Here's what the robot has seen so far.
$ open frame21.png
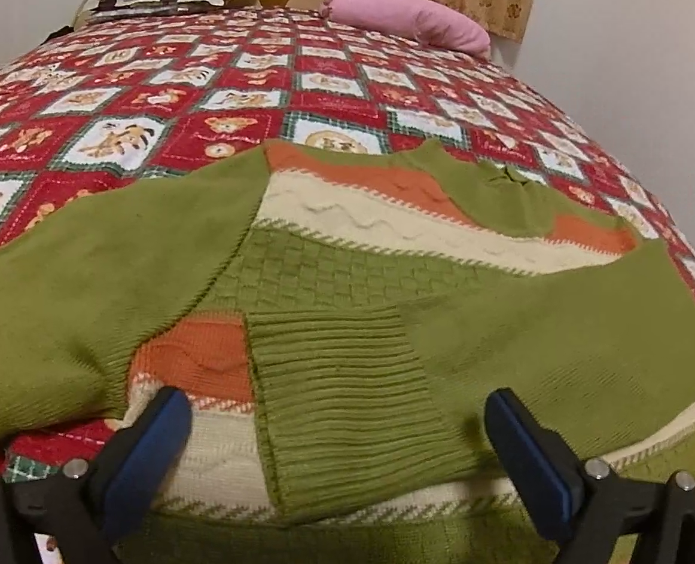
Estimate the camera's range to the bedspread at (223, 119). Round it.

about 11 inches

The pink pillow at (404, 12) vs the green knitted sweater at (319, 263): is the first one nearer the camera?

no

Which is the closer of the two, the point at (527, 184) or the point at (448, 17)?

the point at (527, 184)

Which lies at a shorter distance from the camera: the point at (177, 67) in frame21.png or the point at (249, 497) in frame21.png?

the point at (249, 497) in frame21.png

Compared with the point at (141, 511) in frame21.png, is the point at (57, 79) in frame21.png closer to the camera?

no

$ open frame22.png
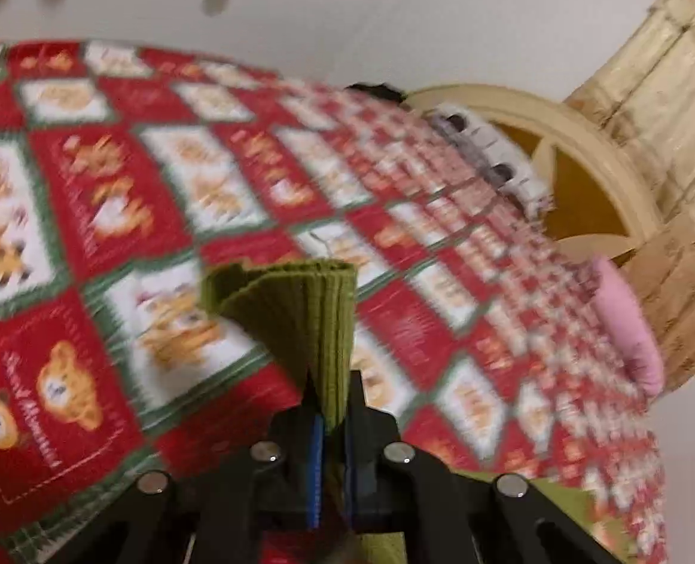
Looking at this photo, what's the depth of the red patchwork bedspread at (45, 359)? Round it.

about 5 inches

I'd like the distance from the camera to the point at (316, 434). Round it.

about 3 inches

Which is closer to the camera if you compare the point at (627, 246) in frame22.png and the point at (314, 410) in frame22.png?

the point at (314, 410) in frame22.png

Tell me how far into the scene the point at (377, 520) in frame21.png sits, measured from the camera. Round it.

about 4 inches

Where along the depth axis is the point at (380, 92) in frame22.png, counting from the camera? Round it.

about 62 inches

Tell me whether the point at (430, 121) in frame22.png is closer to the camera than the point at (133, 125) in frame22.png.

no

